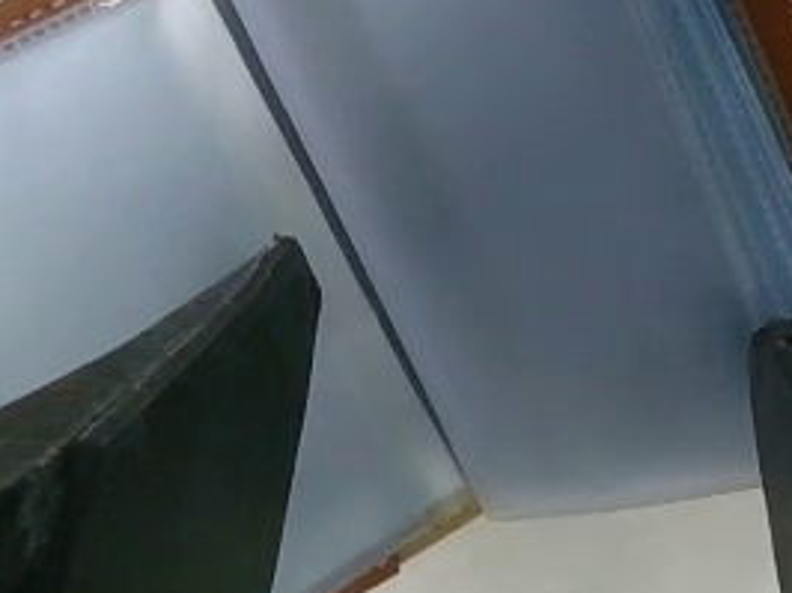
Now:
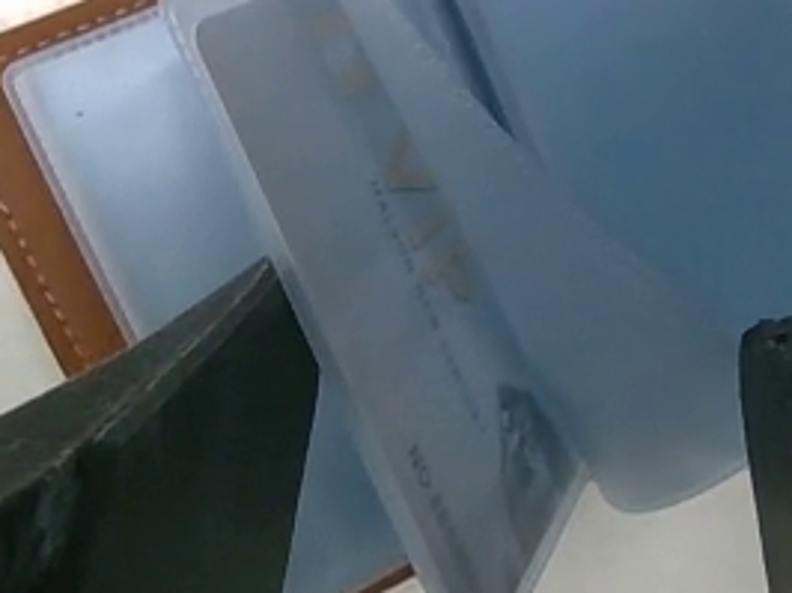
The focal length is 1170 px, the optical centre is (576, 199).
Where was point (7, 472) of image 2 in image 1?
on the gripper
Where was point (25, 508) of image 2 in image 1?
on the gripper
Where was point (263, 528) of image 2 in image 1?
on the gripper
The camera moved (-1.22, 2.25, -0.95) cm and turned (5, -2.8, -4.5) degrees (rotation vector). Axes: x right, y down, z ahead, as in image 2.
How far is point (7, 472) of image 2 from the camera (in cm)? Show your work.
In image 1: it moves with the camera, so can't triangulate
Depth by eye ≈ 9.0 cm
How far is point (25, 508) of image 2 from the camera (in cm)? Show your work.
In image 1: it moves with the camera, so can't triangulate
Depth by eye ≈ 8.2 cm
